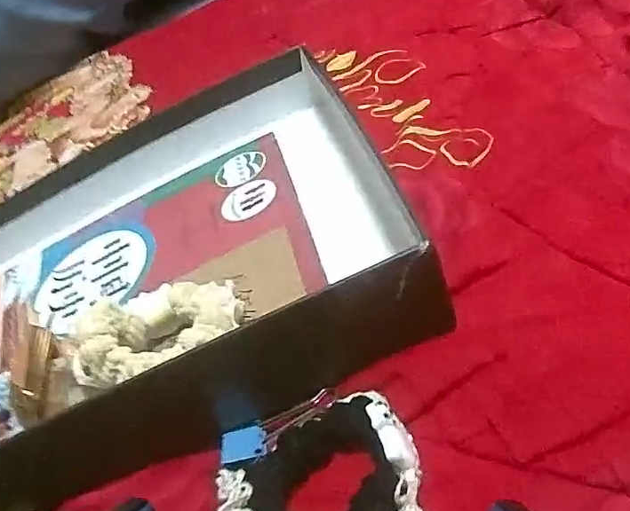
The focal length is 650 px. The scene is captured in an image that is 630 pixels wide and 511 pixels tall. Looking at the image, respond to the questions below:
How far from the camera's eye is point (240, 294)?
0.928ft

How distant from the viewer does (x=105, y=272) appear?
34.1 centimetres

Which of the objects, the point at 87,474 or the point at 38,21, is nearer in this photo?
the point at 87,474

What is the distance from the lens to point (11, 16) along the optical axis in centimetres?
57.2

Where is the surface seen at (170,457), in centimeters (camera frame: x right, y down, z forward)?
(-5.5, 7.5, 23.6)

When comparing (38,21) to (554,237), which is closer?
(554,237)

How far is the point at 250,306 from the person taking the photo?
274 millimetres

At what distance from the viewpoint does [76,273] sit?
35.2 centimetres

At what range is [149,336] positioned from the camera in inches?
10.30

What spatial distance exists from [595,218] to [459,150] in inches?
3.35

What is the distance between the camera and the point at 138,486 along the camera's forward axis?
0.232 meters

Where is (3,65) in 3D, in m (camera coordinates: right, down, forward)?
(-0.315, -0.203, 0.606)

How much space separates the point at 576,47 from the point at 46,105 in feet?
1.650

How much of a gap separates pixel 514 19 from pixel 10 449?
375mm

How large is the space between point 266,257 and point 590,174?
147 millimetres

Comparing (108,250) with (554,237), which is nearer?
(554,237)

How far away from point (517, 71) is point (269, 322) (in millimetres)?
225

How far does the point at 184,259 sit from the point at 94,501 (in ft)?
0.424

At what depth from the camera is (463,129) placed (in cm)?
32.4

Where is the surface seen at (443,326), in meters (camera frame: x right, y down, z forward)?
(0.045, 0.024, 0.226)

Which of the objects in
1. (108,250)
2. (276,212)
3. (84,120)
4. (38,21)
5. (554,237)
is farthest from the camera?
(38,21)

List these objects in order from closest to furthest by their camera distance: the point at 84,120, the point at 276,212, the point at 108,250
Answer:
the point at 276,212, the point at 108,250, the point at 84,120

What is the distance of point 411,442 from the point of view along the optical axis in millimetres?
201
